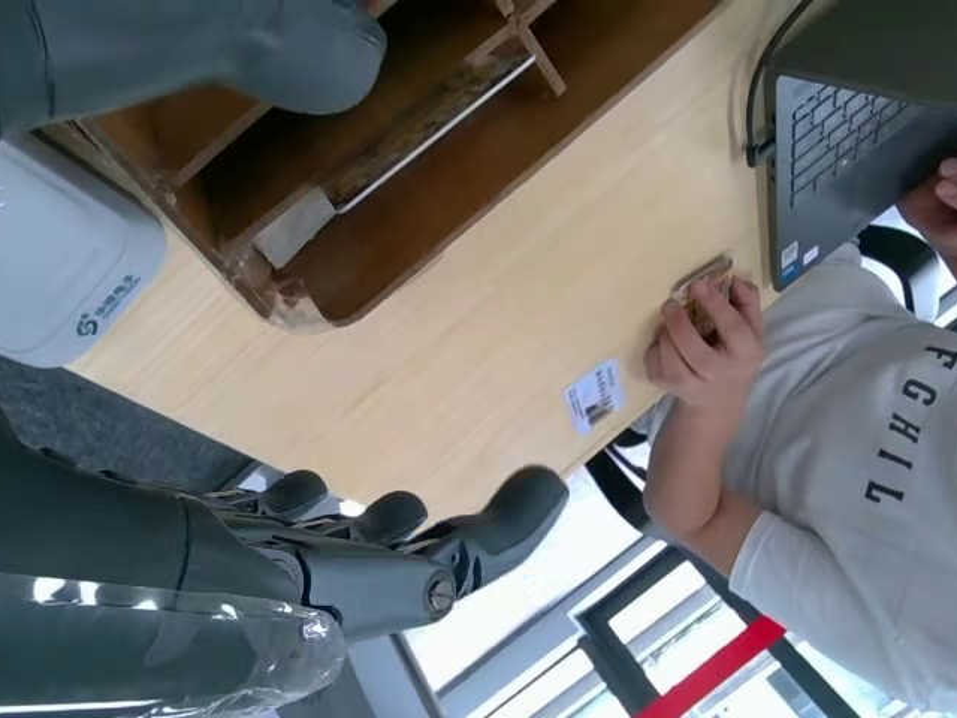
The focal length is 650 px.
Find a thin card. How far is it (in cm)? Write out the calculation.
Location: (595, 397)
Edges: (572, 414), (620, 379)
Span in pixels = √((620 - 572)² + (414 - 379)²) = 59 px
Actual span ≈ 5.4 cm
Distance from the camera = focal length × actual span / span in pixels = 650 × 5.4 / 59 = 59.5 cm
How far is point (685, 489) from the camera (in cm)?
69.4
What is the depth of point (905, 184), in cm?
56.7
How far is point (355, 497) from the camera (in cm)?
50.2
